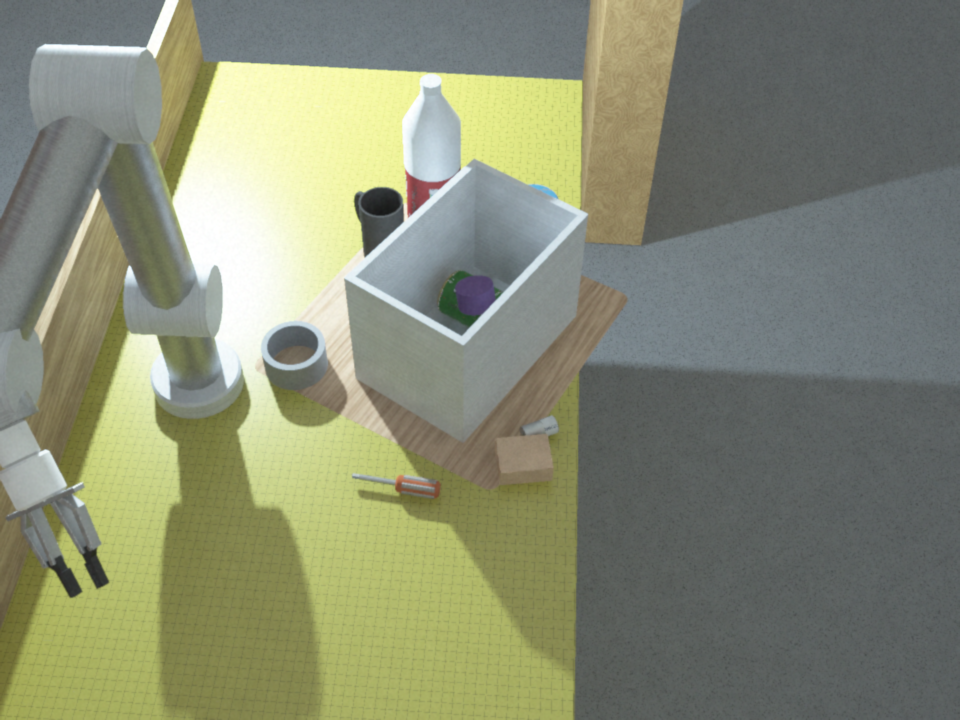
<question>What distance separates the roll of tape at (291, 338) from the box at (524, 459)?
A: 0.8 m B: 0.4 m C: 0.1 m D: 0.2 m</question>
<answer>B</answer>
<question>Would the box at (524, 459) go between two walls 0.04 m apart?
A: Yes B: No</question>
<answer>B</answer>
